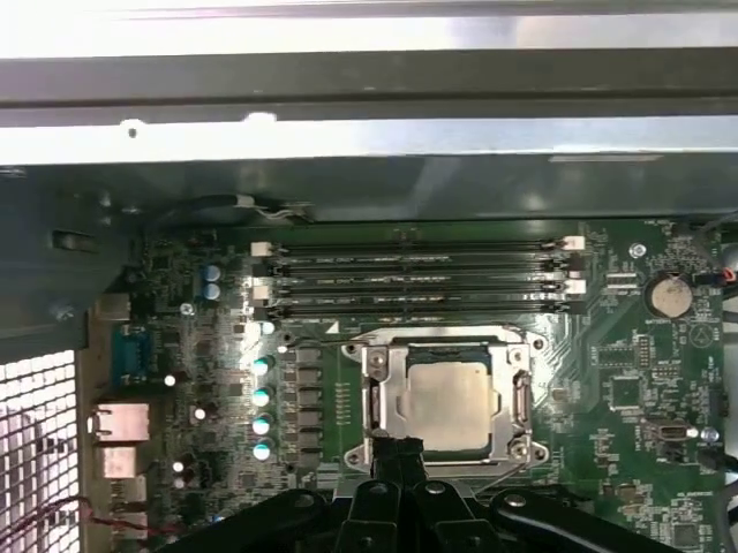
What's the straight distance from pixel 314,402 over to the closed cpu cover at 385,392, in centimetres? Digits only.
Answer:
3.5
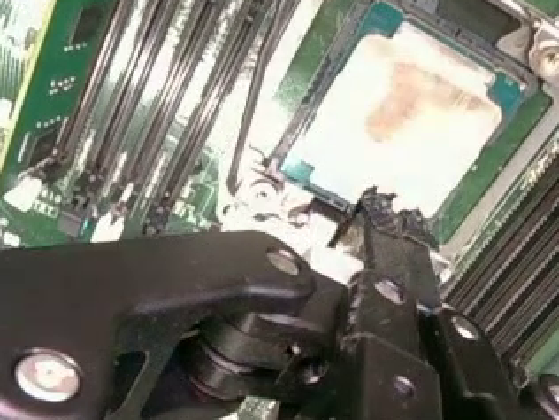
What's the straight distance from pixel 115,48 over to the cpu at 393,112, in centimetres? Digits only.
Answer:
7.2
